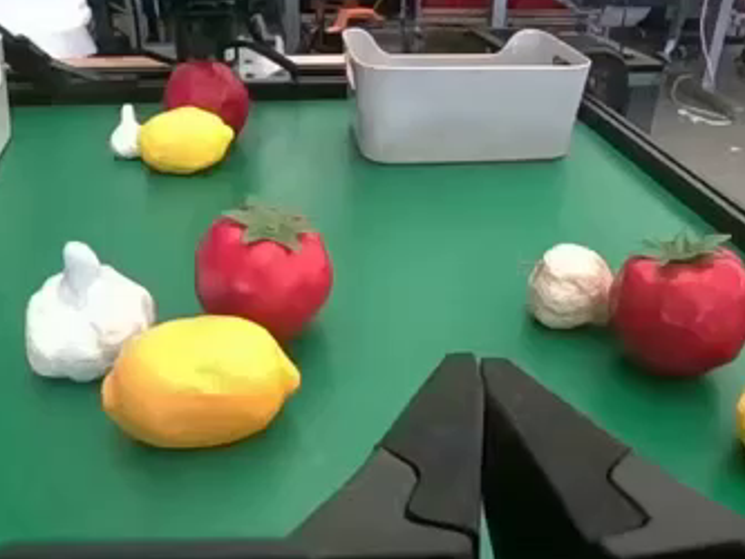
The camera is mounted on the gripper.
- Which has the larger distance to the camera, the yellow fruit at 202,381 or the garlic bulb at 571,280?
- Looking at the yellow fruit at 202,381 and the garlic bulb at 571,280, the one further back is the garlic bulb.
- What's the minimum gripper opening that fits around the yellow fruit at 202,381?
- A gripper closing on the yellow fruit at 202,381 needs an opening of about 5.4 cm.
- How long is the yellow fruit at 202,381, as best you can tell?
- In the real world, the longest dimension of the yellow fruit at 202,381 is about 7.9 cm.
